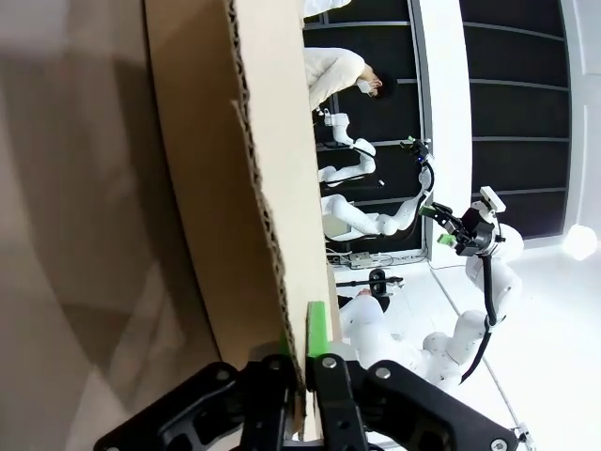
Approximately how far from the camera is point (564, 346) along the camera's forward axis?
295.9cm

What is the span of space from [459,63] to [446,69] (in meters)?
0.231

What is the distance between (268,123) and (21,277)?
117 mm

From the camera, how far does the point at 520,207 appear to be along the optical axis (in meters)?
4.891

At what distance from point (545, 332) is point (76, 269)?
455.8 centimetres

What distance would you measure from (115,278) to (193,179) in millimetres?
71

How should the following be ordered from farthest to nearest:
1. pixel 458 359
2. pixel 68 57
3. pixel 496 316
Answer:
pixel 458 359 > pixel 496 316 > pixel 68 57

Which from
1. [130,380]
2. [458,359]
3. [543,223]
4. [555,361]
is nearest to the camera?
[130,380]

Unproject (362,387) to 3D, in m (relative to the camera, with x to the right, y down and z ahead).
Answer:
(0.020, 0.051, 0.102)

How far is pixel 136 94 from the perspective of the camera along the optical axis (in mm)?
164

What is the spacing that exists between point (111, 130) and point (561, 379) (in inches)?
160.92

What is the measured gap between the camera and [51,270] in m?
0.099

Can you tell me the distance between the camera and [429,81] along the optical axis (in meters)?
4.040

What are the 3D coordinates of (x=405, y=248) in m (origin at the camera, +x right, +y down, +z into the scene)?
(1.745, 0.296, 5.474)

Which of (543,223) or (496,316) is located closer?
(496,316)

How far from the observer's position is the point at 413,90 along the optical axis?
4260 mm

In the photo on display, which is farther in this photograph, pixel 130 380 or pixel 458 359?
pixel 458 359

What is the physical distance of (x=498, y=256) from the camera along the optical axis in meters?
0.737

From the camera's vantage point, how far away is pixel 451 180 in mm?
4591

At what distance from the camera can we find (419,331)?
382.1 cm

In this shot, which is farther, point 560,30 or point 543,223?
point 543,223

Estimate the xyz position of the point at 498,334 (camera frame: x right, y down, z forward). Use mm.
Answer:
(2365, 1233, 3465)

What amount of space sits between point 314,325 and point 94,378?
0.095 meters
